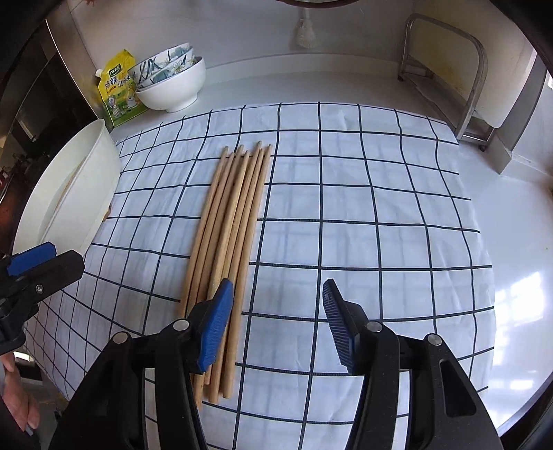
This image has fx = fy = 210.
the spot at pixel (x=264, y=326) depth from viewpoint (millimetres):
140
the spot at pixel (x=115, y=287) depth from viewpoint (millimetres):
165
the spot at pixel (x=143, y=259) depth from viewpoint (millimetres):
175
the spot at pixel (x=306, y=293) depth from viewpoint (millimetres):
147
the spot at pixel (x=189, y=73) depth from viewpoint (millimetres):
239
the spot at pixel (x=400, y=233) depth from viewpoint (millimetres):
155
